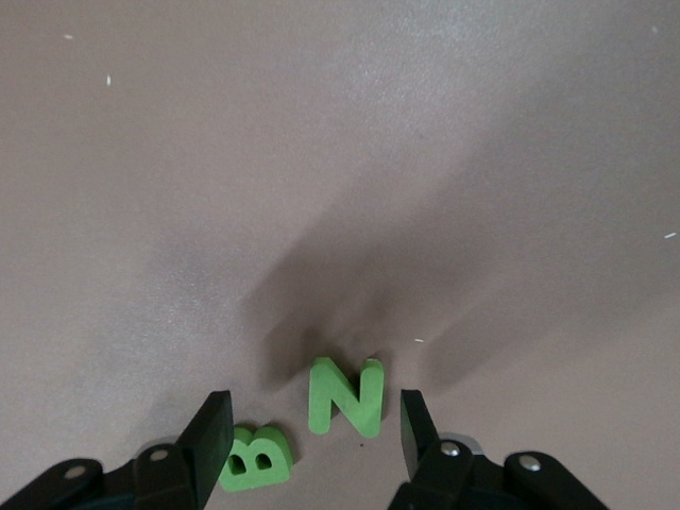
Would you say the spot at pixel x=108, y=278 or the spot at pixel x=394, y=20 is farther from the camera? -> the spot at pixel x=108, y=278
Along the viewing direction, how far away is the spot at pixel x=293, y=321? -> 16.8 cm
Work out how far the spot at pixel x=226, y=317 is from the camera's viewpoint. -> 17.0 cm
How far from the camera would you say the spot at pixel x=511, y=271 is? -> 15.9 cm
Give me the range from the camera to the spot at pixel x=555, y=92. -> 14.6 cm
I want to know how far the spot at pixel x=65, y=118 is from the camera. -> 15.6 cm
